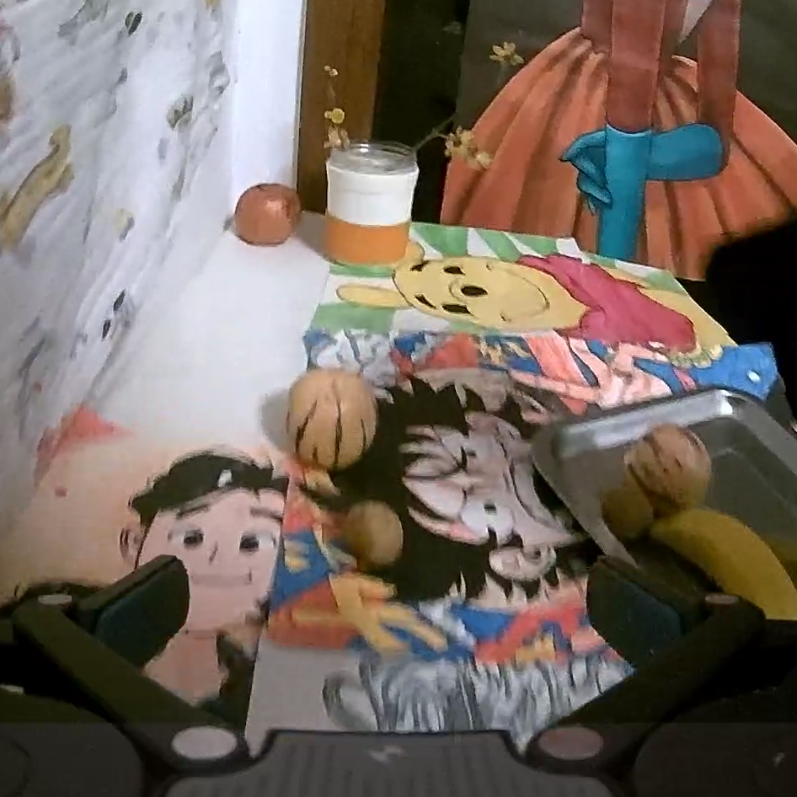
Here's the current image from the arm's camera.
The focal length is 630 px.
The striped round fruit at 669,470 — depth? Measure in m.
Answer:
Approximately 0.305 meters
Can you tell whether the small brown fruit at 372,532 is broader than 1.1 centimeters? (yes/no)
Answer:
Yes
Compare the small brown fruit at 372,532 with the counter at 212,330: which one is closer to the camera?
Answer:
The small brown fruit
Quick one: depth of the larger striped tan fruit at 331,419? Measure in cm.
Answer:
Approximately 32.3 centimeters
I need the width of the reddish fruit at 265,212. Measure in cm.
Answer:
Approximately 6.6 centimeters
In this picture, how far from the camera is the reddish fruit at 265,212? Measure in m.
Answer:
Approximately 0.570 meters
